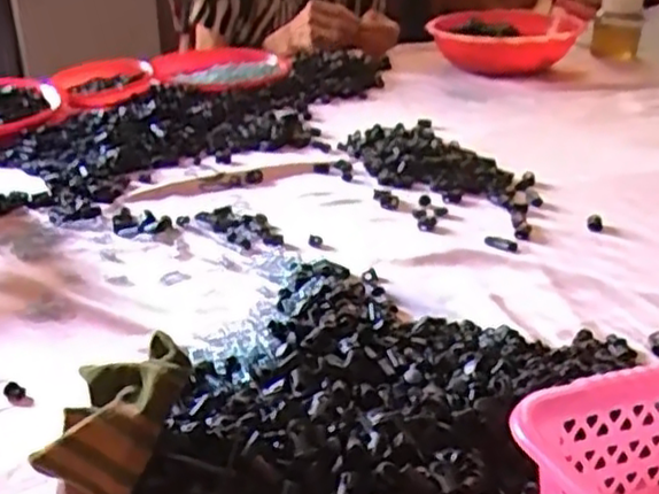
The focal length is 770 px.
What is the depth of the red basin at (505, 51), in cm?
130.7
